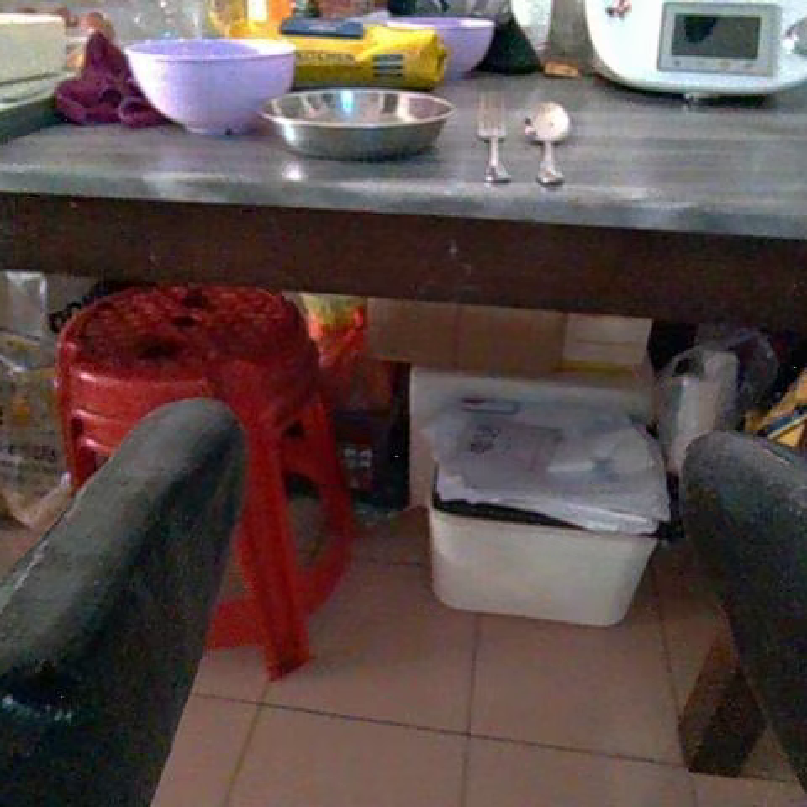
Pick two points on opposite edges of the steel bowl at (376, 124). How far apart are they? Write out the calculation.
Real span ≈ 12.6 cm
Edge pixels: (273, 124), (443, 124)
Span in the image = 443 − 273 = 170 px
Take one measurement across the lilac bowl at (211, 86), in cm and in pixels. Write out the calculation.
Real span ≈ 12.1 cm
Edge pixels: (140, 86), (290, 86)
Span in the image = 290 − 140 = 150 px
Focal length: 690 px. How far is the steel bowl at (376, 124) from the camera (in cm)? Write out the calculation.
Distance = focal length × real span / span in the image = 690 × 12.6 / 170 = 51.1 cm
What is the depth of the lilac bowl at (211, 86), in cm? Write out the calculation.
Distance = focal length × real span / span in the image = 690 × 12.1 / 150 = 55.7 cm
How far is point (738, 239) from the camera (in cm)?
46.2
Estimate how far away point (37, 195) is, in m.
0.51
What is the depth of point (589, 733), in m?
0.89
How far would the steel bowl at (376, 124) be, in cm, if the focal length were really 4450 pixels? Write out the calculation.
Distance = focal length × real span / span in the image = 4450 × 12.6 / 170 = 329.8 cm
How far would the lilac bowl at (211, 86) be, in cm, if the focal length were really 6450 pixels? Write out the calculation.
Distance = focal length × real span / span in the image = 6450 × 12.1 / 150 = 520.3 cm
